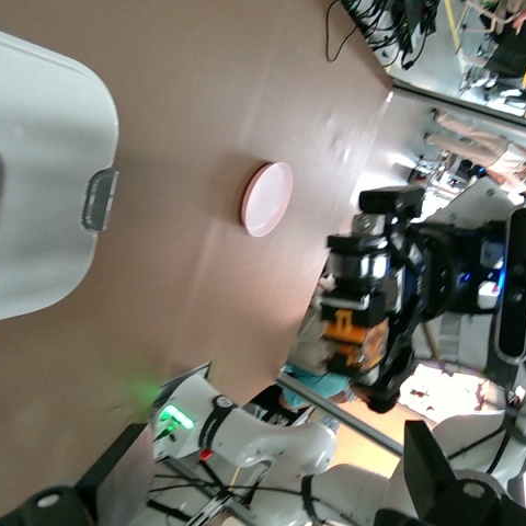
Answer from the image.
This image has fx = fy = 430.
<question>Of the two sideways gaps around the held switch, is the gap to the left border the smaller one?</question>
<answer>no</answer>
<question>If the gripper is at the image centre, which way, left or right, must it move in the image to reach the held switch?</question>
<answer>right</answer>
